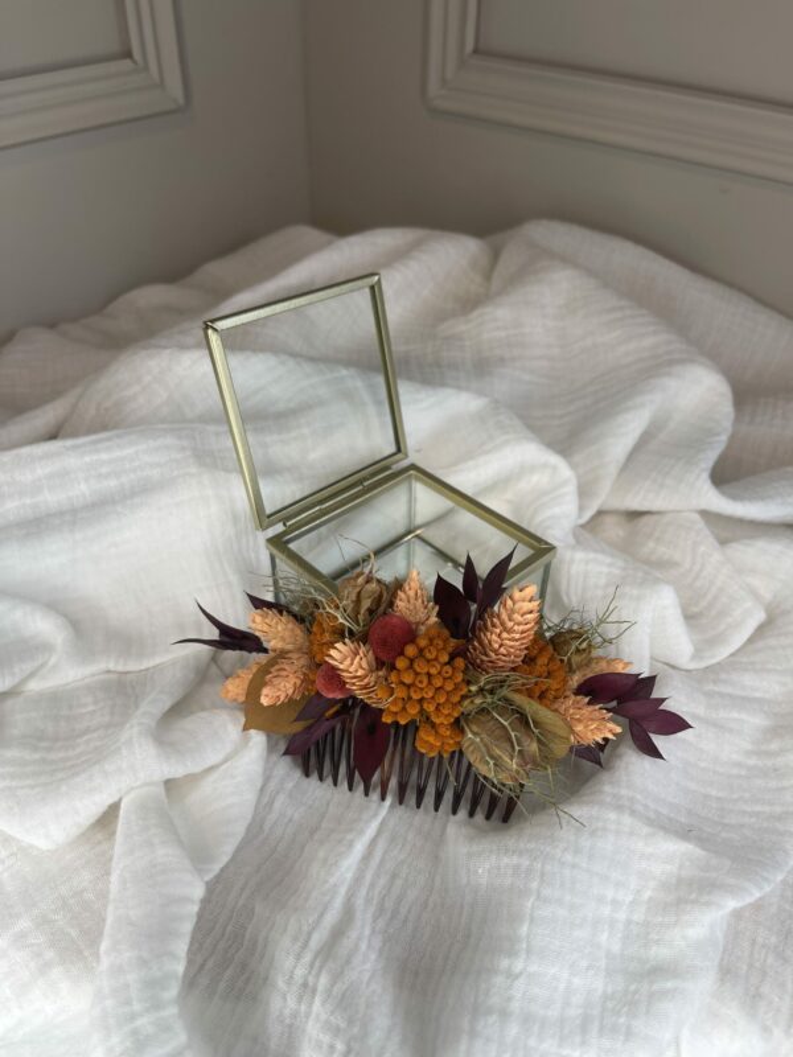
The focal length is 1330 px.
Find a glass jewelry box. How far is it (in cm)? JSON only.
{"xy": [344, 448], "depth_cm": 44.7}
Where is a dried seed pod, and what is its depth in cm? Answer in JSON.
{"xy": [500, 745], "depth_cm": 36.0}
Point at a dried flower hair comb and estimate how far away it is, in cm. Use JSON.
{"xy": [438, 689], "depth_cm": 35.9}
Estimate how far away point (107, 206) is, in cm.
57.3
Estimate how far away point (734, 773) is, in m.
0.410
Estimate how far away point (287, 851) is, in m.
0.392
